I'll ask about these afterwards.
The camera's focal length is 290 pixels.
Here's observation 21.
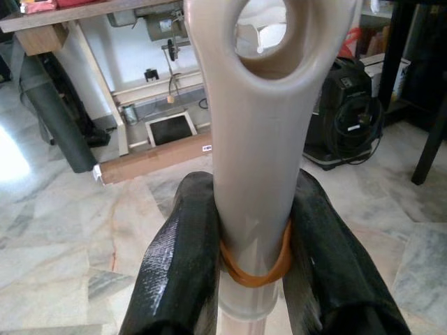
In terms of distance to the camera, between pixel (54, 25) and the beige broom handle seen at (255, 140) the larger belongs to pixel (54, 25).
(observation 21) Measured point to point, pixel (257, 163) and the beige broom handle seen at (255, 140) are 0.5 centimetres apart.
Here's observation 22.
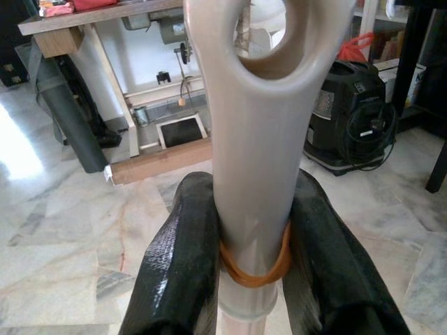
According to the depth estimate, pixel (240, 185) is 6.3 centimetres from the camera.
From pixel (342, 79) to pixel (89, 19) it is 95.3 centimetres.
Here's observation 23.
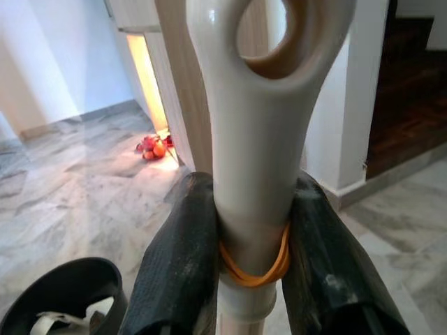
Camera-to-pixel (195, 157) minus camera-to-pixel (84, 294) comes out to 43.5 centimetres.
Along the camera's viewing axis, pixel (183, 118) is 117.9 centimetres out.
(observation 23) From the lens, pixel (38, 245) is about 127.2 centimetres away.
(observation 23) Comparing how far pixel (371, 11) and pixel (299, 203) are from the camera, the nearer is pixel (299, 203).
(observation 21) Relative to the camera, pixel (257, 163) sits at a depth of 6.0 centimetres.
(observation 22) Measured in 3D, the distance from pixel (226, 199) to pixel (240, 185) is 0.6 centimetres.
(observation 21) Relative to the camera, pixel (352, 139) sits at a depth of 109.6 centimetres.
